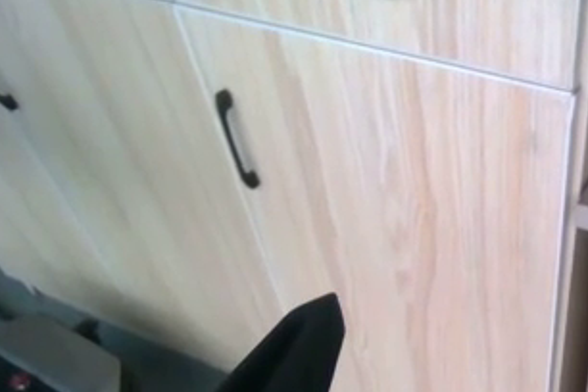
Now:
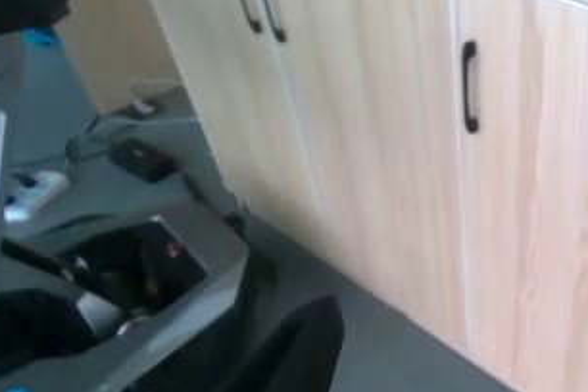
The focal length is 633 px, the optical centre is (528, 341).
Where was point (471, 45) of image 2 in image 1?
[225, 94]
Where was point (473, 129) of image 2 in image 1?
[254, 184]
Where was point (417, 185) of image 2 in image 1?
[215, 248]
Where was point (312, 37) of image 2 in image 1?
[48, 101]
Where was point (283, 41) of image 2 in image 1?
[14, 108]
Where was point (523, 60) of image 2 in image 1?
[285, 105]
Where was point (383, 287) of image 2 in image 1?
[212, 356]
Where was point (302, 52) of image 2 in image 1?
[42, 119]
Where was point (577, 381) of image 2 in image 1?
out of view
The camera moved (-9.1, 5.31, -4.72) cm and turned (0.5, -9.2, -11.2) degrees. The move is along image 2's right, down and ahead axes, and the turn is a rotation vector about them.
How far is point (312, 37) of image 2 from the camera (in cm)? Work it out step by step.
Match in image 1: (48, 101)
Lens distortion: too large to triangulate
Depth ≈ 95.3 cm
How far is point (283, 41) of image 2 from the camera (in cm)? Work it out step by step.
Match in image 1: (14, 108)
Lens distortion: too large to triangulate
Depth ≈ 99.8 cm
